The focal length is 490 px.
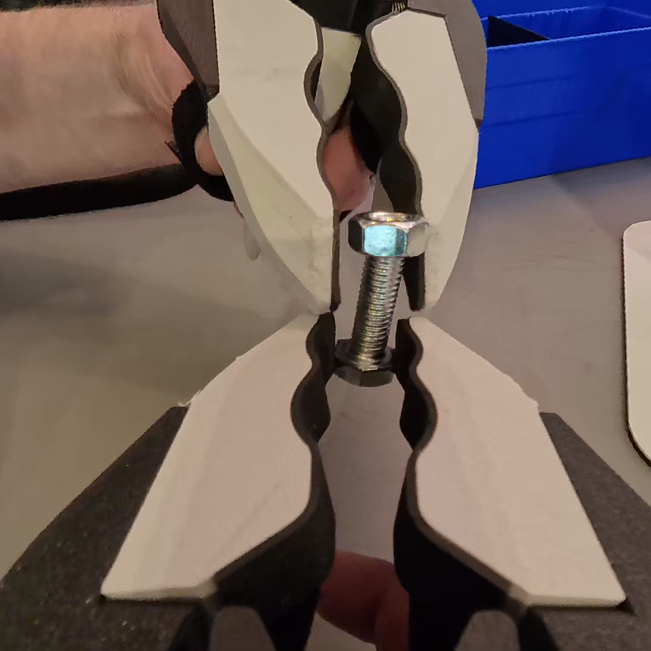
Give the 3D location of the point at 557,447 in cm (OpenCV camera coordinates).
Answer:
(4.1, 2.2, 8.0)

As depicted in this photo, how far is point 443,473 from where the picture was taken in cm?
7.7

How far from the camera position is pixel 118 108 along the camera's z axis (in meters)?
0.25

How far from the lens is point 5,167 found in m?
0.29

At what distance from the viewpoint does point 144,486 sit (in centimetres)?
7.6

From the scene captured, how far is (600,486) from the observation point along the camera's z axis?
72 millimetres

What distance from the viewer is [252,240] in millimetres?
152

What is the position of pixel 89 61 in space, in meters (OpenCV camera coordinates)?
(-0.107, -0.120, 0.244)

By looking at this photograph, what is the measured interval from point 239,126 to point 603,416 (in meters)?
0.20

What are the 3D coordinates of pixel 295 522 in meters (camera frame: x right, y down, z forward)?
(-0.004, 0.029, 0.069)

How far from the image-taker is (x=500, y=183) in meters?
0.40

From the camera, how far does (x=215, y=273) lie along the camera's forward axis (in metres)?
0.33

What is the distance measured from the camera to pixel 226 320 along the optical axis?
294 millimetres
